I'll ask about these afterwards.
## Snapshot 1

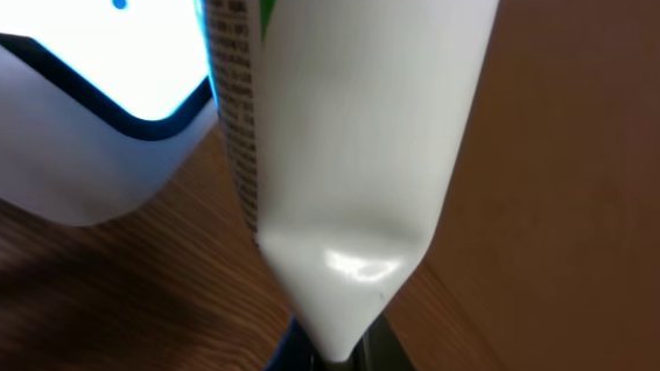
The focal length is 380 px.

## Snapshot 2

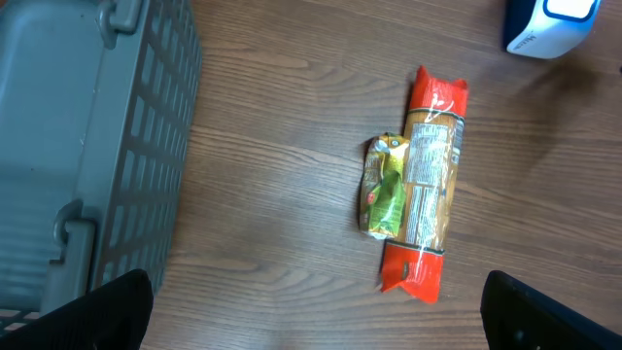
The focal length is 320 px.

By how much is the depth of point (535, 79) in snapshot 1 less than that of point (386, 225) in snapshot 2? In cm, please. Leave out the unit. 15.6
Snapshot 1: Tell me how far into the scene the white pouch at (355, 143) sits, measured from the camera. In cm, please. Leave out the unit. 6.0
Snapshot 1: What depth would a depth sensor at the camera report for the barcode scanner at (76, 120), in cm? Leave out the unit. 11.2
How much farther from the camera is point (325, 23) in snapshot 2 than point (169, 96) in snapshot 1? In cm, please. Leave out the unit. 32.1
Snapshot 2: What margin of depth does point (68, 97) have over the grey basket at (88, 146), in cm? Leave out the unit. 22.5
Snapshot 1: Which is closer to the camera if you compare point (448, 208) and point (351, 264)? point (351, 264)
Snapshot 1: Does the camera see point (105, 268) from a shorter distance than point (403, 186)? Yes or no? no
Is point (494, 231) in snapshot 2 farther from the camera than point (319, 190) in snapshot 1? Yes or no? yes
